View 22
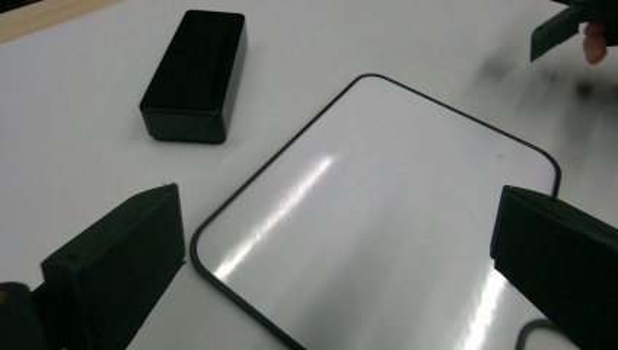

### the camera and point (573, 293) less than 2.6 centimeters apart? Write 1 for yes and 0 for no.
0

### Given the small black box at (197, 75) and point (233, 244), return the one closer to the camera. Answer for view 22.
Point (233, 244) is the nearer one.

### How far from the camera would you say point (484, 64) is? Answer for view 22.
It's about 29.9 centimeters away.

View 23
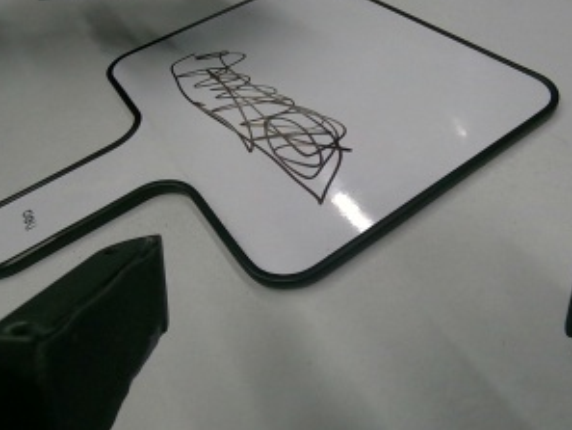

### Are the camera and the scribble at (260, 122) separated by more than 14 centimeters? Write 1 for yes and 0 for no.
1

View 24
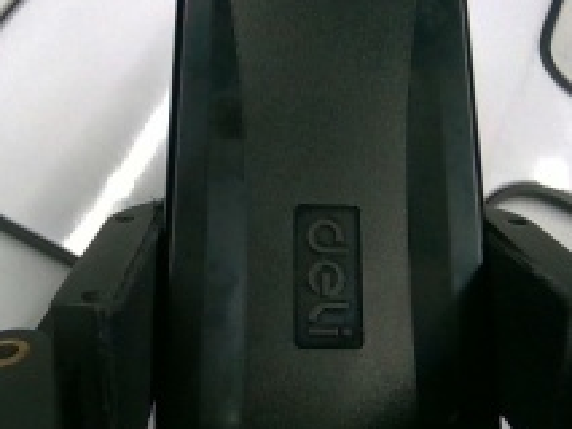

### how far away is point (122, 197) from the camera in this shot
Estimated at 16.6 centimeters.

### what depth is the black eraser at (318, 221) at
Around 8.0 centimeters.

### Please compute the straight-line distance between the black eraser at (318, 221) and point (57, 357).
I get 3.7 centimeters.

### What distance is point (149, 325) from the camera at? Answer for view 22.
Close to 14.4 centimeters.

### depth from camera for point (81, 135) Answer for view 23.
Depth: 22.9 centimeters.

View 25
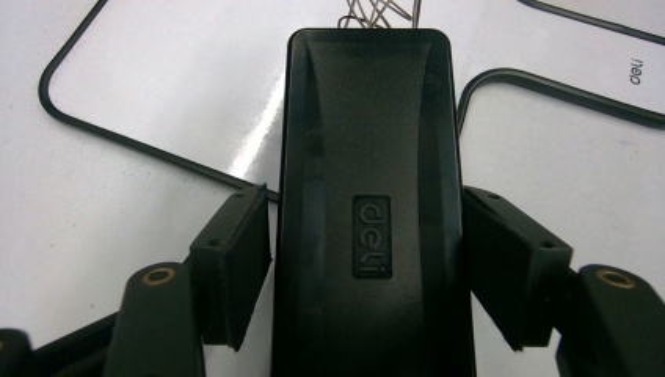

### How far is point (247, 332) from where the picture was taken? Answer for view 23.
Point (247, 332) sits about 14.3 centimeters away.

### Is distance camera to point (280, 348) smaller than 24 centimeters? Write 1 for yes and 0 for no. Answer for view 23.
1

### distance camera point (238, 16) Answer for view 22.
The camera is 25.3 centimeters from point (238, 16).

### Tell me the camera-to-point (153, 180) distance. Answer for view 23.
Its depth is about 19.3 centimeters.

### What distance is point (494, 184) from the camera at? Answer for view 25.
Close to 12.8 centimeters.

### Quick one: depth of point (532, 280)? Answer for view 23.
13.3 centimeters or so.

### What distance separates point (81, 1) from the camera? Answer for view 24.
Roughly 19.1 centimeters from the viewpoint.

